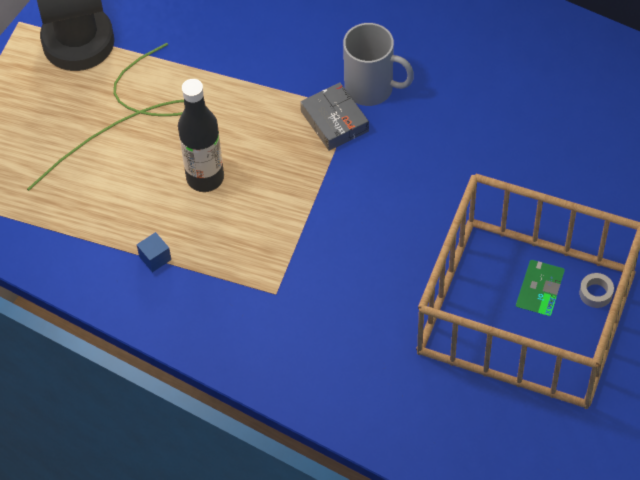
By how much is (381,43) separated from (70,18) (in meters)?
0.494

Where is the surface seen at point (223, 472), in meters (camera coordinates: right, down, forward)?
(-0.130, 0.313, 2.384)

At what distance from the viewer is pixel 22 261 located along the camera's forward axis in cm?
268.8

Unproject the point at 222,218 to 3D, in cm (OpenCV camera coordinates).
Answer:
(-15.0, -3.3, 271.8)

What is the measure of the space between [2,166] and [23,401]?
1.311 feet

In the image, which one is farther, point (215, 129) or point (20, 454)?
point (20, 454)

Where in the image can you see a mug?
(371, 64)

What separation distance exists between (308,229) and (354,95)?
25.1 centimetres

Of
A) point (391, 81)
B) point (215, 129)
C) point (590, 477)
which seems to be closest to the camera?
point (590, 477)

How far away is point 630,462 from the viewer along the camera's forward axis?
2487mm

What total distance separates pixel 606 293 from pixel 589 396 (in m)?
0.186

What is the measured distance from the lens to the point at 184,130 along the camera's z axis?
262.4 cm

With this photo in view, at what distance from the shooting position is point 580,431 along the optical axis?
251.4cm

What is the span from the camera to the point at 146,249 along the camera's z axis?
265.0cm

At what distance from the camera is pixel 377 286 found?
264.9 centimetres

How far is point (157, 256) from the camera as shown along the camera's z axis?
8.683 feet

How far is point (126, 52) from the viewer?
289.4cm

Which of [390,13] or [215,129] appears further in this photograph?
[390,13]
